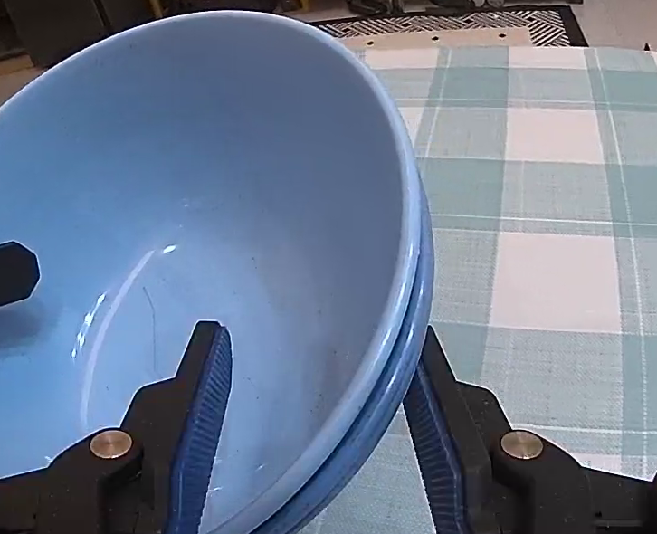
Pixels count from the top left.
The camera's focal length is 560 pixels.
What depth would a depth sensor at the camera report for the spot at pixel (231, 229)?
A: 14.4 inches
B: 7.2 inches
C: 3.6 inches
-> B
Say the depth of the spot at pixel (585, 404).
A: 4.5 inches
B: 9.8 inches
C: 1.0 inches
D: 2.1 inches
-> B
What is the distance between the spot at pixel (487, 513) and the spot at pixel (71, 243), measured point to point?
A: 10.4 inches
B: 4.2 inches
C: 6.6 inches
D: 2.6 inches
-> C
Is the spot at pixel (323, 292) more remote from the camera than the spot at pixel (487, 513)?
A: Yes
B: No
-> A
